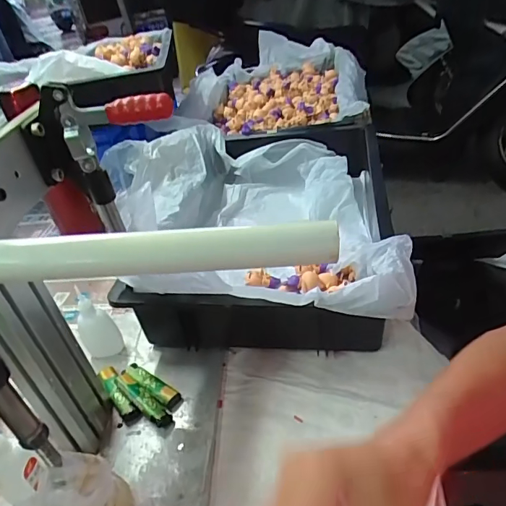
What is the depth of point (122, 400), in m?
0.49
